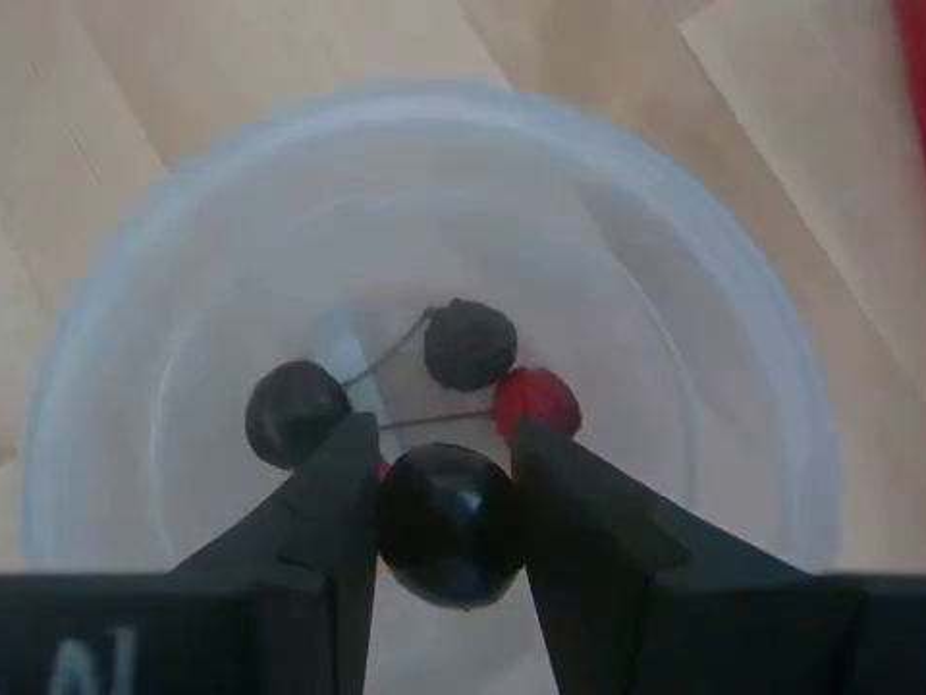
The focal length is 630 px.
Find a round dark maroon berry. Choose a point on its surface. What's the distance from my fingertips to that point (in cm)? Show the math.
Where the fingertips would meet: at (456, 451), depth ≈ 10.9 cm
Round dark maroon berry: at (469, 334), depth ≈ 14.7 cm
Ahead = object depth − fingertip depth = 14.7 − 10.9 = 3.8 cm
Right of the fingertips ≈ 0.7 cm
Down from the fingertips ≈ -2.1 cm
Distance = √(ahead² + right² + down²) = √(3.8² + 0.7² + (-2.1)²) = 4.4 cm
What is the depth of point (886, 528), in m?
0.159
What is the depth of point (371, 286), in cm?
16.2
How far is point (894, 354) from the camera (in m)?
0.162
